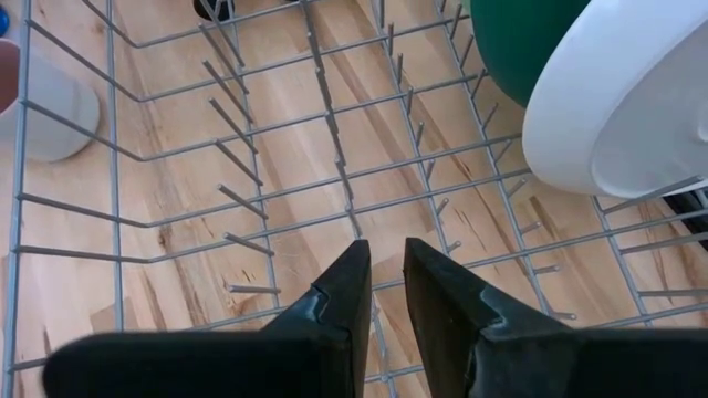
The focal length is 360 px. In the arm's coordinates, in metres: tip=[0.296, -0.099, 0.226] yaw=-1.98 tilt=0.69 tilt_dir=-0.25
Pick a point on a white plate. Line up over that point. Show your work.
White plate: at (615, 122)
Spot straight below the gripper: (400, 301)
Gap right in the picture ≈ 0.107 m
Gap up in the picture ≈ 0.072 m
Picture right, in the arm's axes = (cos(yaw), sin(yaw)) = (cos(-1.98), sin(-1.98)) = (-0.398, -0.917)
Picture up, in the arm's axes = (-sin(yaw), cos(yaw)) = (0.917, -0.398)
Move = gap right × picture right + gap up × picture up = 0.107 × (-0.398, -0.917) + 0.072 × (0.917, -0.398) = (0.023, -0.127) m
New position = tip + move = (0.296, -0.099) + (0.023, -0.127) = (0.319, -0.226) m
Length of the move = √(0.023² + (-0.127)²) = 0.129 m
Lined up before the move (within 0.02 m)? 0.129 ≥ 0.02, so no
